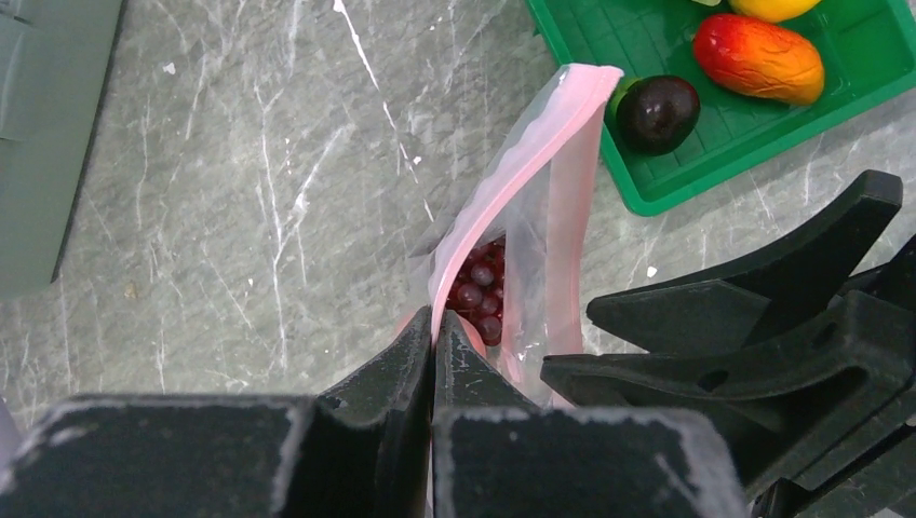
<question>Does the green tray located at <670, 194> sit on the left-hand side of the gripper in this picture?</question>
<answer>Nope.</answer>
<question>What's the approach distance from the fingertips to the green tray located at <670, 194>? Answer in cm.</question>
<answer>I'd say 20 cm.</answer>
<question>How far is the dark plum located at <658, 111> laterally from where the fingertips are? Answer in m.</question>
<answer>Around 0.16 m to the right.</answer>
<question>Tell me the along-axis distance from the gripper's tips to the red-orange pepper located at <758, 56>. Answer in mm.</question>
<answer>Estimated 280 mm.</answer>
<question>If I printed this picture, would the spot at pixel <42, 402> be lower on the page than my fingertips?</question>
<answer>Yep.</answer>
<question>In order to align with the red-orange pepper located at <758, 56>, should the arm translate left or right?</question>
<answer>Right!</answer>
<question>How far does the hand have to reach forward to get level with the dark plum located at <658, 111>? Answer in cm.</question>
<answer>The dark plum located at <658, 111>: 24 cm.</answer>
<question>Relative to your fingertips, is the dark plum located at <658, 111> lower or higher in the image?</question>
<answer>In the image, the dark plum located at <658, 111> appears higher than the fingertips.</answer>
